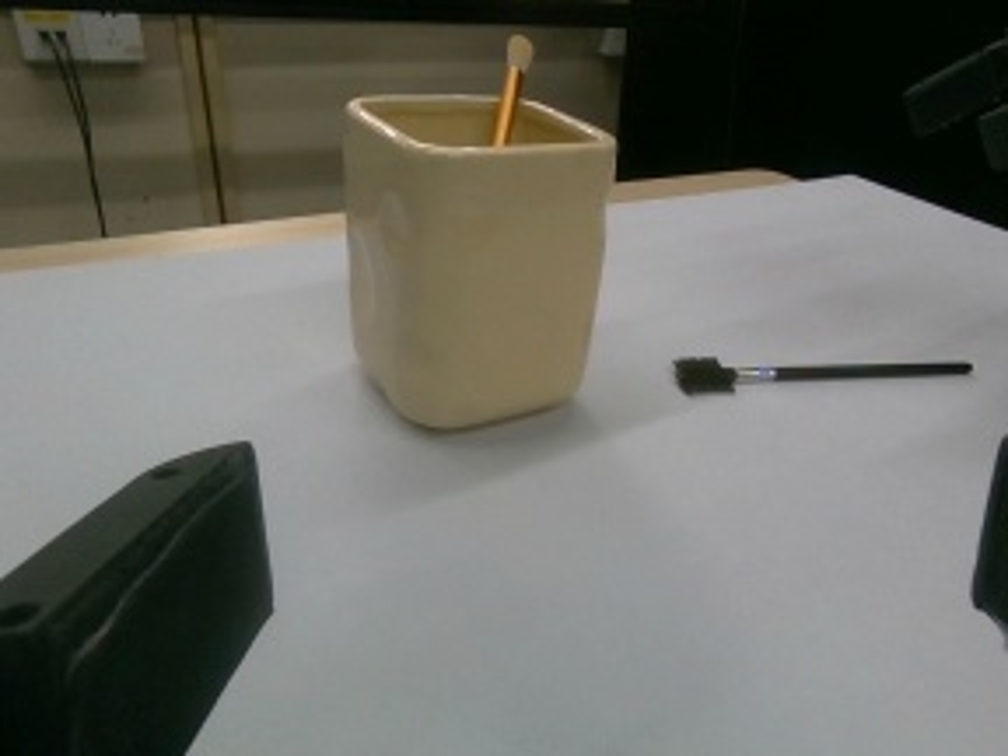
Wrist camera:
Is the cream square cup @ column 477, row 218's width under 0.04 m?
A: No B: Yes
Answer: A: No
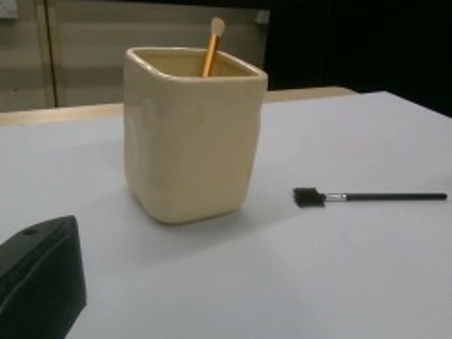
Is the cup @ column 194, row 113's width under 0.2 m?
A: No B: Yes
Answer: B: Yes
